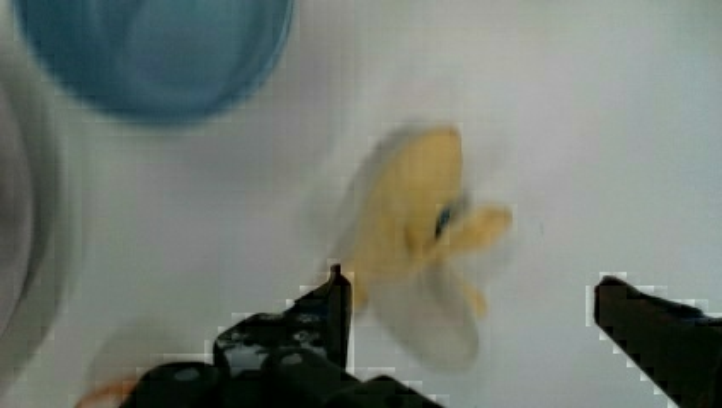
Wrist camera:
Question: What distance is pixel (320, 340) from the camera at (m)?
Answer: 0.114 metres

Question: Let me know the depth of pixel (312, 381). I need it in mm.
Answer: 95 millimetres

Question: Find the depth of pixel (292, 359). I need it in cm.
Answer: 10.2 centimetres

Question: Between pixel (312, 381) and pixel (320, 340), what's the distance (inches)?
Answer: 0.7 inches

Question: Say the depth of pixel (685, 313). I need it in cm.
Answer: 13.1 centimetres

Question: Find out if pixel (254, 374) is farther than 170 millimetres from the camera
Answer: no

